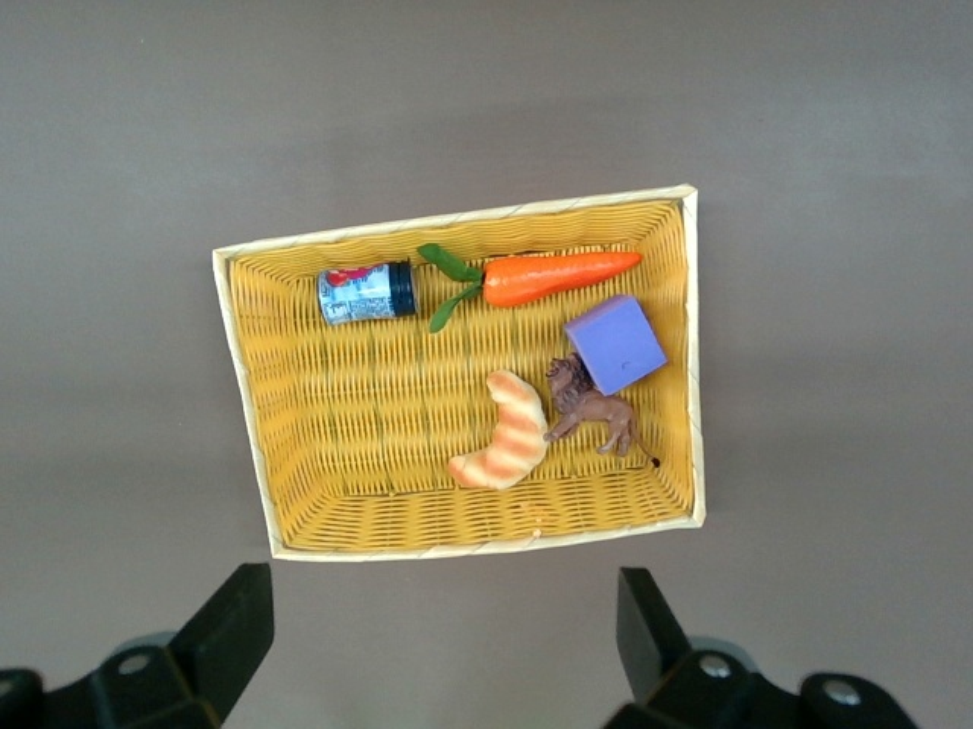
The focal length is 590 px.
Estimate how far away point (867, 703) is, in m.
0.092
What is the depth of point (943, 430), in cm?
56.1
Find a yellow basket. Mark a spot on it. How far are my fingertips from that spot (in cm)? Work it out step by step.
Where the fingertips would meet: pixel (451, 580), depth ≈ 16.4 cm
Yellow basket: pixel (359, 409), depth ≈ 55.7 cm
Forward = object depth - fingertip depth = 55.7 - 16.4 = 39.3 cm
Right of the fingertips ≈ -11.3 cm
Down from the fingertips ≈ -2.0 cm
Total distance = √(forward² + right² + down²) = √(39.3² + (-11.3)² + (-2.0)²) = 40.9 cm
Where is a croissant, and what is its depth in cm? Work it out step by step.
Position in the image: (519, 447)
Edge pixels: (483, 487), (530, 386)
Size in the image = √((530 - 483)² + (487 - 386)²) = 111 px
Physical size ≈ 10.3 cm
Depth = focal length · physical size / size in the image = 590 · 10.3 / 111 = 54.7 cm
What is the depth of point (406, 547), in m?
0.527
